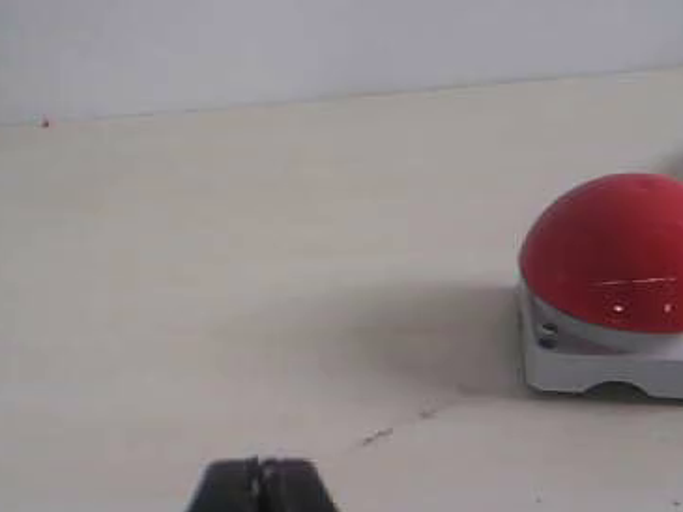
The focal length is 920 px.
how much further back is pixel column 425, row 122 compared to pixel column 650, row 395
Options: 144 mm | 50 mm | 85 mm | 244 mm
244 mm
how much further back is pixel column 261, row 114 compared to the red button at column 637, row 253
Options: 636 mm | 2970 mm | 1374 mm | 294 mm
294 mm
Let me know the depth of pixel column 266, row 400.
Options: 221 mm | 402 mm
402 mm
How far does the camera sit from pixel column 326, row 398?
Options: 614 mm | 401 mm | 172 mm | 262 mm
401 mm
